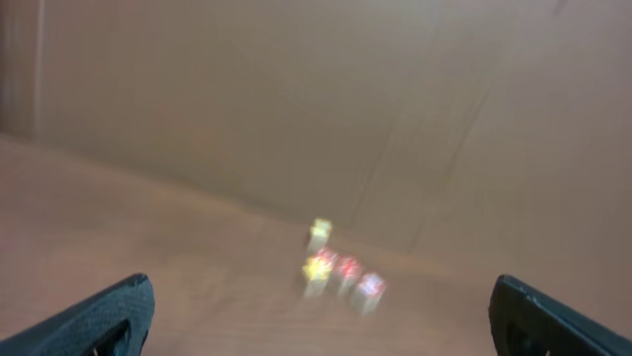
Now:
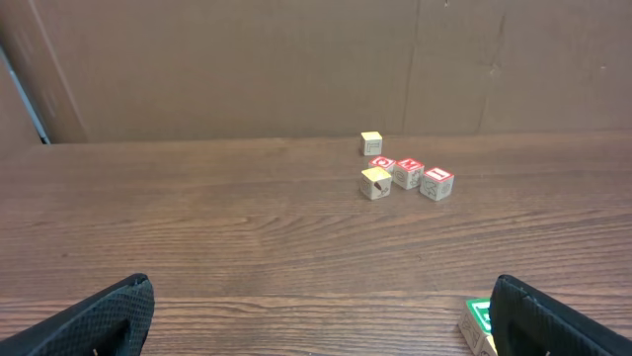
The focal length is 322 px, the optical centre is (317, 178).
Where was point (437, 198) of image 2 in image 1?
[363, 312]
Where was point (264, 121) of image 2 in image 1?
[226, 182]
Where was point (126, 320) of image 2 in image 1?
on the gripper
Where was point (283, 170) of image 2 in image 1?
[230, 239]
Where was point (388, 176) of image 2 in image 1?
[326, 278]
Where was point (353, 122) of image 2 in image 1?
[308, 206]
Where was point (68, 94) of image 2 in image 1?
[36, 90]
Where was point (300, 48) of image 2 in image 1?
[282, 134]
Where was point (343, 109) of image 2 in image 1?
[302, 197]
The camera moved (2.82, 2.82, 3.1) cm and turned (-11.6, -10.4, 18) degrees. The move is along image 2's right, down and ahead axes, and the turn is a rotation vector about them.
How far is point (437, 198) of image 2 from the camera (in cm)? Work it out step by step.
Same point in image 1: (363, 312)
Lens distortion: small
Without the rotation = (363, 312) rotated by (11.6, 10.4, -18) degrees = (449, 217)
Disparity in y = 217 − 198 = 19 px
Pixels from centre = 217 − 178 = 39 px
Depth = (focal length × move down − pixels from centre × move ahead) / disparity = (322 × 2.82 − 39 × 3.1) / 19 = (908.04 − 120.9) / 19 = 787.14 / 19 = 41.4 cm
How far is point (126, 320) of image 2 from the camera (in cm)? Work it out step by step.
Same point in image 1: it moves with the camera, so can't triangulate
Depth ≈ 7.7 cm
